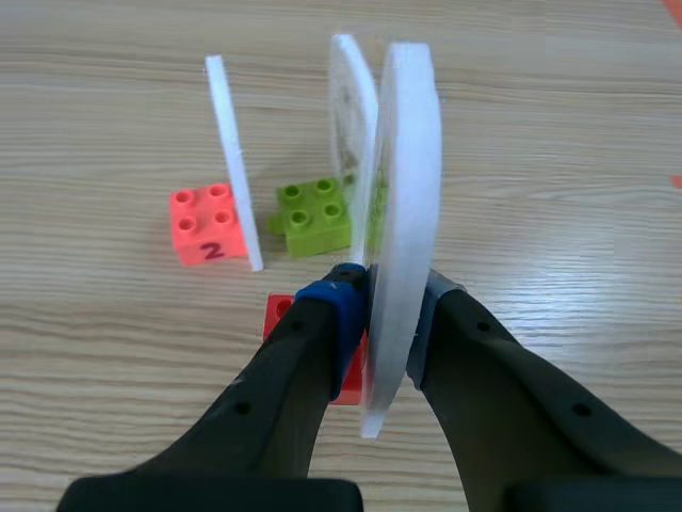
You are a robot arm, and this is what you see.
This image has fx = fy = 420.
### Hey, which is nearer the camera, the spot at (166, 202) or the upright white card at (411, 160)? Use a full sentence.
From the camera's viewpoint, the closer of the spot at (166, 202) and the upright white card at (411, 160) is the upright white card at (411, 160).

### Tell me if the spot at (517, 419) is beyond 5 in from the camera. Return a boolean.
false

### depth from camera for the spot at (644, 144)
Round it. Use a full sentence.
From the viewpoint of this photo, the spot at (644, 144) is 27 cm away.

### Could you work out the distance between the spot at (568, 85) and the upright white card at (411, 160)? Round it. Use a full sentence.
The spot at (568, 85) and the upright white card at (411, 160) sit about 27 cm from each other.

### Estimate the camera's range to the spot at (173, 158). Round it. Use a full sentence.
The spot at (173, 158) is at a depth of 23 cm.

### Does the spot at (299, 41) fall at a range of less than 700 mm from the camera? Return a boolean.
true

